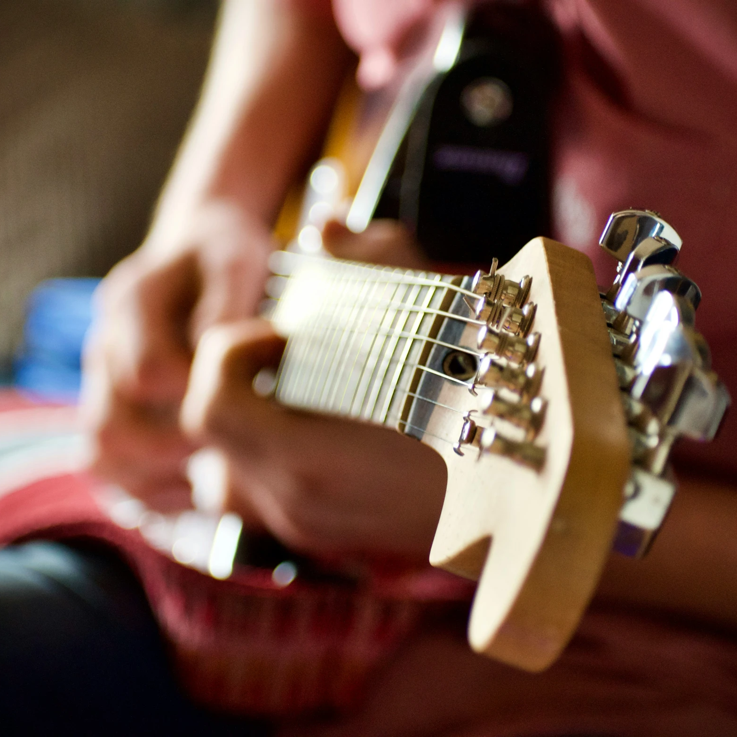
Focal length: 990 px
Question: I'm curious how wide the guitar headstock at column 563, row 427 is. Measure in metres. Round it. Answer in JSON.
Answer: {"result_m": 0.08}

